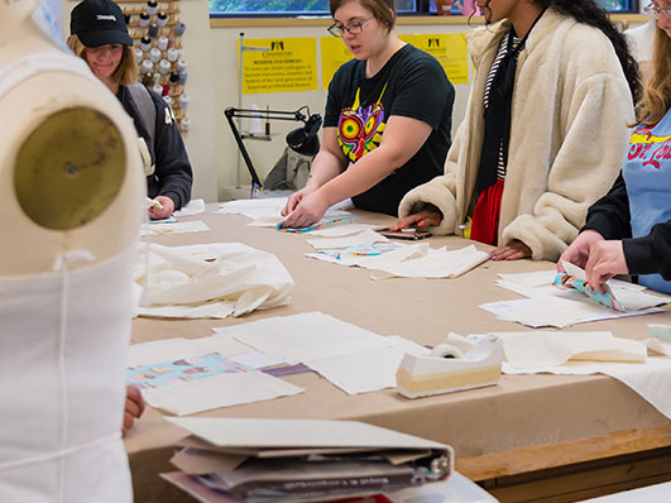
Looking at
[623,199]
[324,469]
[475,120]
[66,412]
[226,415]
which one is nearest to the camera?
[66,412]

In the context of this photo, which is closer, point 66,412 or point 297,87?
point 66,412

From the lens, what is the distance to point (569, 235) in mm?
2626

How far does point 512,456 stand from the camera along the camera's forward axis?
5.32ft

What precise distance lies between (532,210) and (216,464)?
1.75 metres

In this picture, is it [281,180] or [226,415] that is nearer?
[226,415]

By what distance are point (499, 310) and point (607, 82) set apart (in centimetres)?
79

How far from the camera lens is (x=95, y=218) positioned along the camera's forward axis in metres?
0.89

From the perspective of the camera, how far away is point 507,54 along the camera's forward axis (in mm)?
2888

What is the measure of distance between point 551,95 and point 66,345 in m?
2.01

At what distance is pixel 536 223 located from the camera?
8.68ft

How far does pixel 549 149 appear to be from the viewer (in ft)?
9.03

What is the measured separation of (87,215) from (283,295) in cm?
136

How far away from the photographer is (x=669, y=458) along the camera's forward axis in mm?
1798

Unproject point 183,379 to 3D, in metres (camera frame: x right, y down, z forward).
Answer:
(-0.23, 0.19, 1.72)

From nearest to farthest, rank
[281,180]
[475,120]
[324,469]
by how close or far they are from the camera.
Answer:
[324,469] → [475,120] → [281,180]

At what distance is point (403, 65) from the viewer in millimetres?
3383

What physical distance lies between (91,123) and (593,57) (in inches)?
77.7

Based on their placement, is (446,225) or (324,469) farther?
(446,225)

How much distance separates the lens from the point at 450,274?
8.15 feet

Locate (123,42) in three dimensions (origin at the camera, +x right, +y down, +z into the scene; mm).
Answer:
(-635, -630, 3445)

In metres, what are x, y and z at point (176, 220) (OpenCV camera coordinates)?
(-0.49, -0.10, 3.54)

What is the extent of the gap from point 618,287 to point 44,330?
1.53 meters
